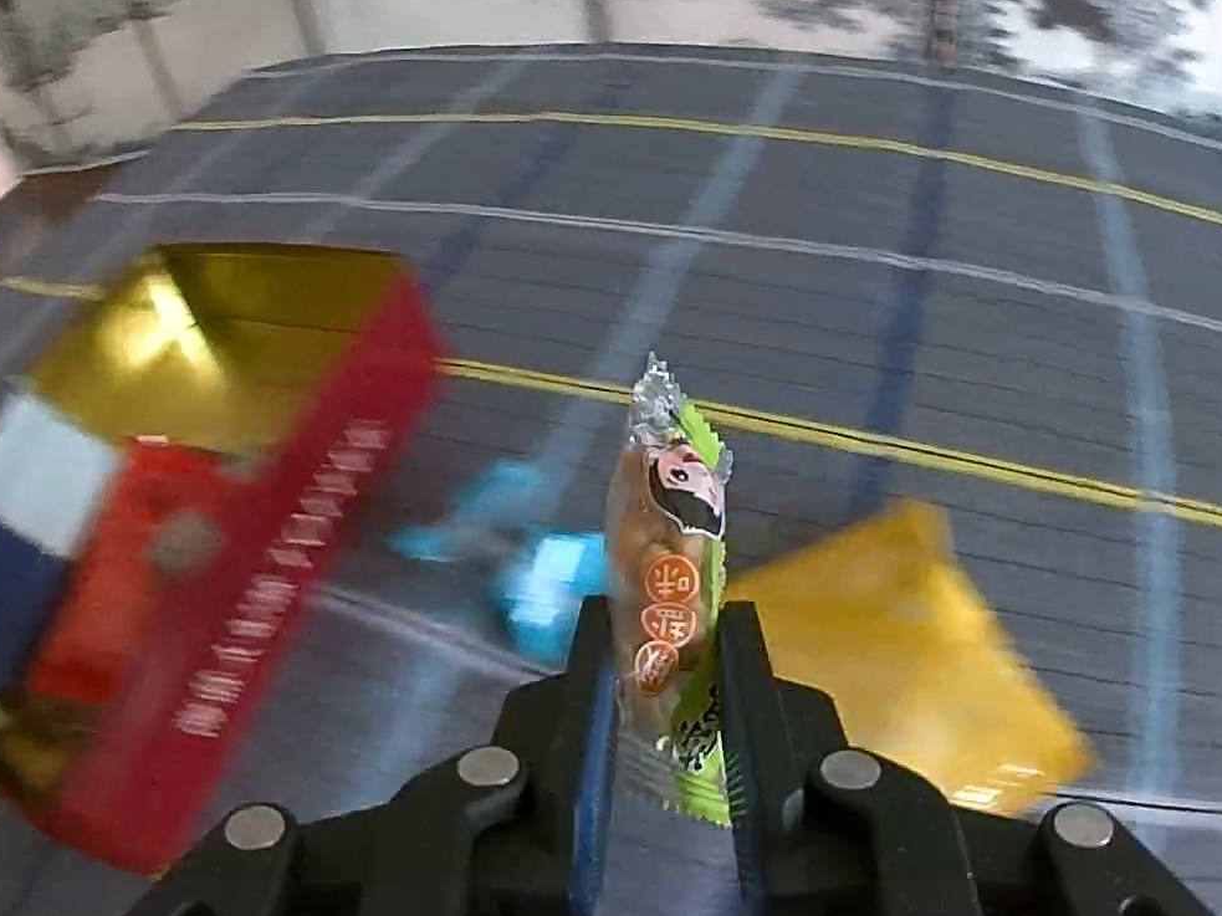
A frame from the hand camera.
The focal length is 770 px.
Q: If a scanner swept across the photo starting from its right edge, which would it reach first, the yellow packet at (915, 653) or the small green-edged snack packet at (674, 540)?
[1] the yellow packet
[2] the small green-edged snack packet
A: 1
Q: To move the small green-edged snack packet at (674, 540) onto the spot of the yellow packet at (915, 653) by the shortest path, which way does it go in the image, left or right?
[1] right
[2] left
A: 1
